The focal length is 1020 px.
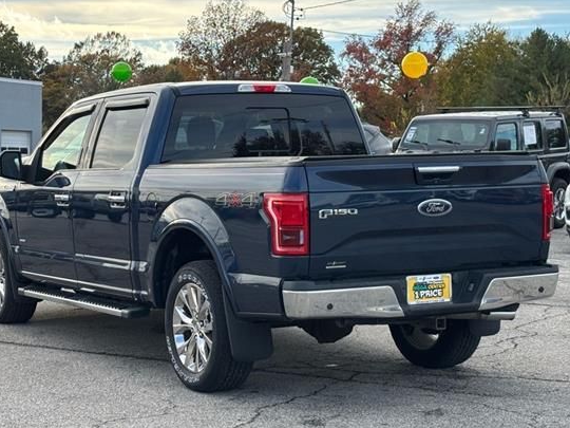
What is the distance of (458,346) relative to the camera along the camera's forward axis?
6925 mm

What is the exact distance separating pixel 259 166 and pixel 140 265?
1467mm

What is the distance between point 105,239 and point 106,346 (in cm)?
117

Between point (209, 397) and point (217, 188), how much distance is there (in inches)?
50.3

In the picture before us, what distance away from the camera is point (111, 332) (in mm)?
8644

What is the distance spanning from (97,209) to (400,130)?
46.2 m

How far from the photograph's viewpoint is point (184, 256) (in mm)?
6692

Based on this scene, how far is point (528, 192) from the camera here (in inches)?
245

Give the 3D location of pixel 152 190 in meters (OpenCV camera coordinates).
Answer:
(-0.87, -0.15, 6.71)

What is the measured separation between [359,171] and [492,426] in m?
1.56

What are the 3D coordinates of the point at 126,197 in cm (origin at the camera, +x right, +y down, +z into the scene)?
(-109, -12, 698)

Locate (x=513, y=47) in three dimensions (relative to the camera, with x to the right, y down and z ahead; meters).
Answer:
(15.09, -11.01, 67.69)

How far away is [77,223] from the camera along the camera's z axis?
7.56 meters

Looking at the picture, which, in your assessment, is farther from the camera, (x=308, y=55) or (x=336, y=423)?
(x=308, y=55)

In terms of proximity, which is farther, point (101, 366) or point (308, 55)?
point (308, 55)

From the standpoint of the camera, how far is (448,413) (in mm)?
5771

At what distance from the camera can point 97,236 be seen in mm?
7305

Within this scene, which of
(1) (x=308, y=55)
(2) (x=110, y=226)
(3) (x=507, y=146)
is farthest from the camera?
(1) (x=308, y=55)

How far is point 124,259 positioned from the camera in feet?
23.1

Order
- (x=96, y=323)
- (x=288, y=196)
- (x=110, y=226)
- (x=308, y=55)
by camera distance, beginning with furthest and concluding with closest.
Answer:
(x=308, y=55) → (x=96, y=323) → (x=110, y=226) → (x=288, y=196)

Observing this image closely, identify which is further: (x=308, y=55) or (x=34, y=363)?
(x=308, y=55)

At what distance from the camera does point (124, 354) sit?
7.64m

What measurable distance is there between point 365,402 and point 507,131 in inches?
450
